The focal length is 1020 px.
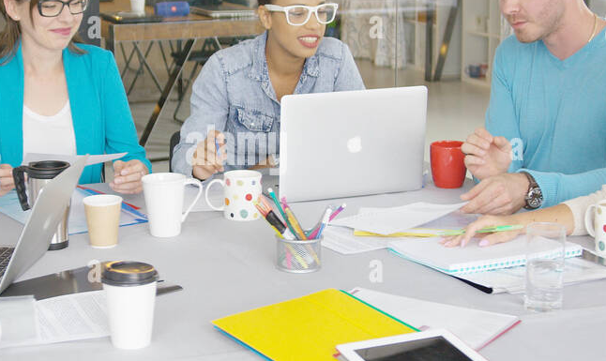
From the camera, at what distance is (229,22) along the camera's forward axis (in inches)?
219

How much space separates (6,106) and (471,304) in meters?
1.56

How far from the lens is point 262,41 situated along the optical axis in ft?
9.87

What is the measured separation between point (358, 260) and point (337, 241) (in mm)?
118

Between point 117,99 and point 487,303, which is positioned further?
point 117,99

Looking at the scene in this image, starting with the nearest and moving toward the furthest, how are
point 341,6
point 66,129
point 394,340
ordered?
point 394,340
point 66,129
point 341,6

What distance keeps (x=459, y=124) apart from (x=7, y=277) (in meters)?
5.25

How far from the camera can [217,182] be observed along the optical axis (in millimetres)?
2416

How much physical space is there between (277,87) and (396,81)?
359 centimetres

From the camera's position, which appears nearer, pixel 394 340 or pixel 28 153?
pixel 394 340

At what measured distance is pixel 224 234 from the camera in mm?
2141

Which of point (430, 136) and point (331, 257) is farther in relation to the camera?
point (430, 136)

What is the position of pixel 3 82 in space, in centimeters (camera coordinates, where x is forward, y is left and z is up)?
(275, 82, 27)

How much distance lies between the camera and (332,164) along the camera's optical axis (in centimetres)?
239

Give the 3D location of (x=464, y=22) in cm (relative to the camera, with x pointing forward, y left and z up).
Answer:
(668, -104, 102)

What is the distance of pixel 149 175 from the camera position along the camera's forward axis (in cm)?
216

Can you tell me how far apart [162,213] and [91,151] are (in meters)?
0.84

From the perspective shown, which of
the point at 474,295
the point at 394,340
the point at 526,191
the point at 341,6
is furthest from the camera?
the point at 341,6

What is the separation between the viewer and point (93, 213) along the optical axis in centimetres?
202

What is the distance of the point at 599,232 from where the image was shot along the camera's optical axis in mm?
1976

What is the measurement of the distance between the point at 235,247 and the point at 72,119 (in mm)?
984

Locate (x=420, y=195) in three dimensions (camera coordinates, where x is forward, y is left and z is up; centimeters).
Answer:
(248, -28, -4)

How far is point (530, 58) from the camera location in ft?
9.48
